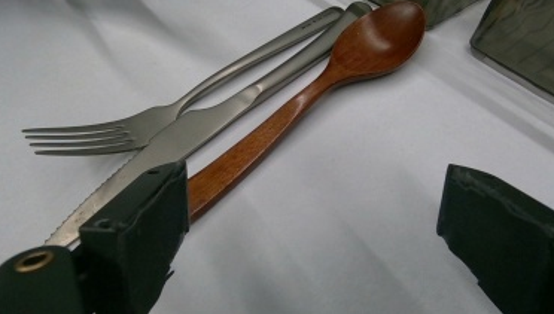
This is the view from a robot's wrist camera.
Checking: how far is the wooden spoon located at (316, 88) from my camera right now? The depth is 161 millimeters.
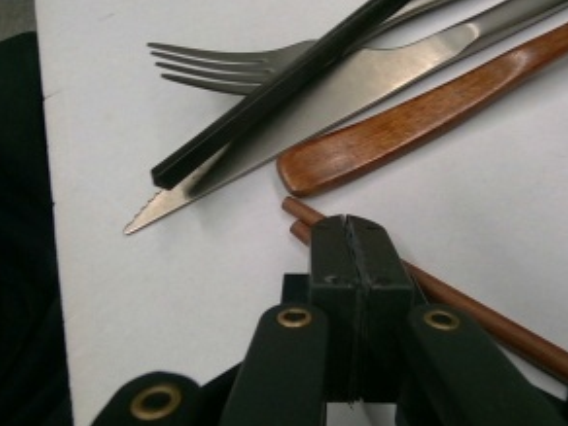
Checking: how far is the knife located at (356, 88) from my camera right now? The depth is 136 millimeters.
